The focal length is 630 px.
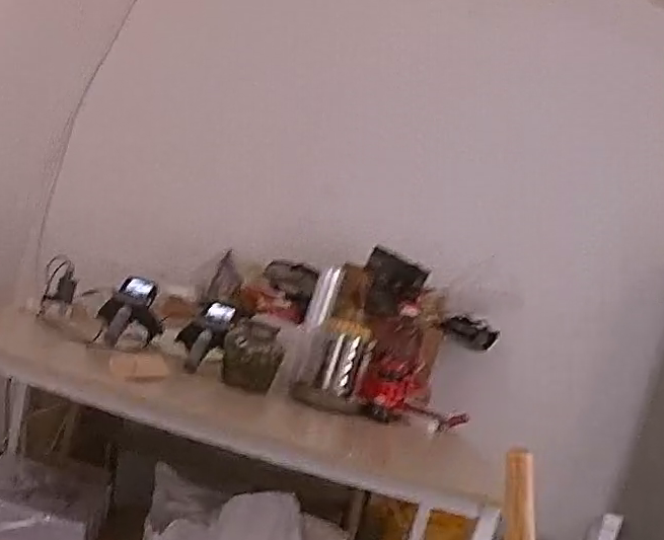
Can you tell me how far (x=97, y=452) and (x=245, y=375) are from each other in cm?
77.3

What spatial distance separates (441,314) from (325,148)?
2.457ft

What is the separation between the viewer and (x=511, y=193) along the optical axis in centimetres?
224.0

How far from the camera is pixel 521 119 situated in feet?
7.496

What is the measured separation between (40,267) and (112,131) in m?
0.566

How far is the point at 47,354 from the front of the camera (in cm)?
101.3

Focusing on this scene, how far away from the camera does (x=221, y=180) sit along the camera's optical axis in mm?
2254

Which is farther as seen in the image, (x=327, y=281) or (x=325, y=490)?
(x=325, y=490)

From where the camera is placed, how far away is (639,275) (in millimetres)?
2212

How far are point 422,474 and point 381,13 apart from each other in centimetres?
194.1

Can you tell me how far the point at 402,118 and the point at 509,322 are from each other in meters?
0.860

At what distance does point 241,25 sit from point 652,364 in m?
2.108

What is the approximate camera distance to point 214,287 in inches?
75.28

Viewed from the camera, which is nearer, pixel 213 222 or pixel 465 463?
pixel 465 463

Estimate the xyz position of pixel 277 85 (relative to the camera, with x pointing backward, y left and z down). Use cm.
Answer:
(-230.7, 23.5, -70.3)

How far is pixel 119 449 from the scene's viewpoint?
181.6cm

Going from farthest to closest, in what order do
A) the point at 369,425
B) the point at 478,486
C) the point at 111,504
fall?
the point at 111,504, the point at 369,425, the point at 478,486

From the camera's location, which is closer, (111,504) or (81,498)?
(81,498)

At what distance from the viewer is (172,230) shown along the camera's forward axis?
2.228m

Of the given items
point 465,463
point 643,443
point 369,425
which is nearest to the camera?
point 465,463

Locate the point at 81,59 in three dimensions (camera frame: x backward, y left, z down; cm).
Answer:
(-222.2, 101.0, -86.3)

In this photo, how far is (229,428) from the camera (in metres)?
0.929

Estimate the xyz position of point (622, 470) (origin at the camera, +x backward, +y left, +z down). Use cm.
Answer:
(-211.3, -111.1, 75.3)
